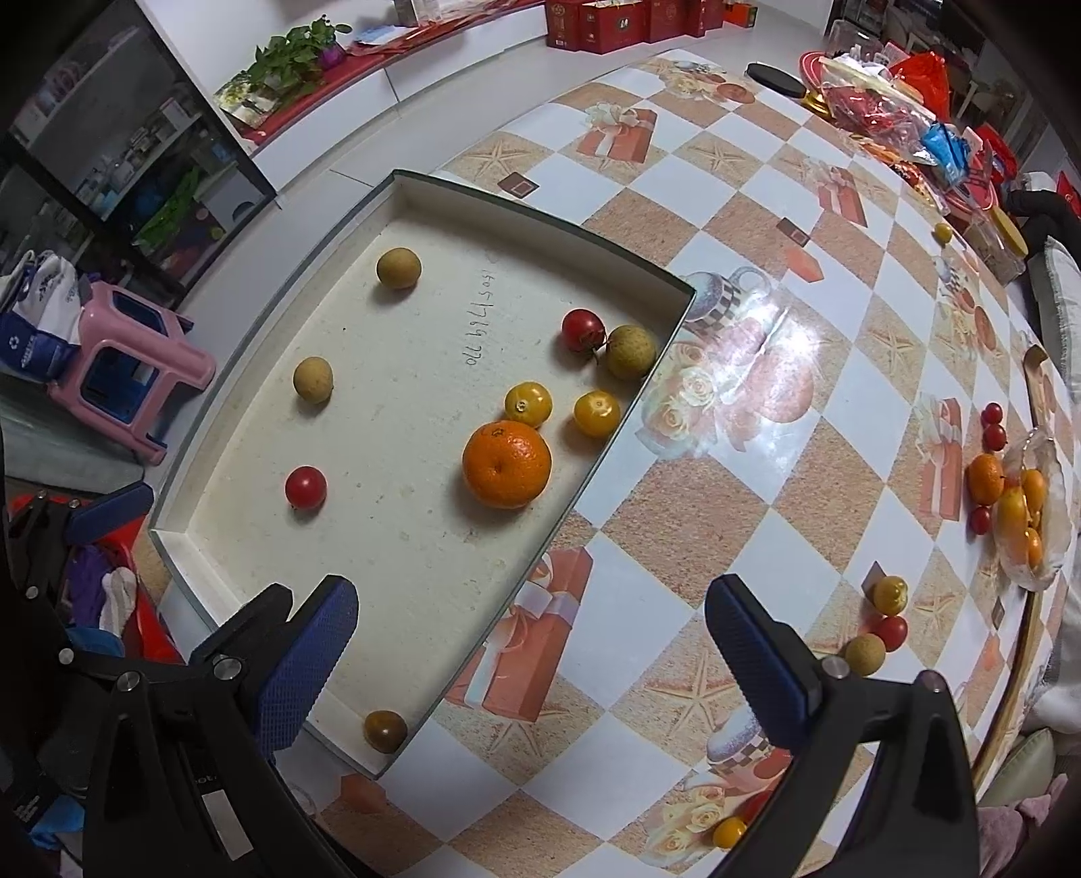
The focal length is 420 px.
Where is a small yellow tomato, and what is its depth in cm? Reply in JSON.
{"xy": [527, 404], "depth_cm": 19.0}
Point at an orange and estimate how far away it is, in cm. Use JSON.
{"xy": [505, 458], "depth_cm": 17.3}
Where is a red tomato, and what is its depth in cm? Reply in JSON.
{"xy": [305, 485], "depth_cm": 19.0}
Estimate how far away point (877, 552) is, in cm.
17.7
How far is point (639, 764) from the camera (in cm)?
16.9
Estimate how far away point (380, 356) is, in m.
0.222
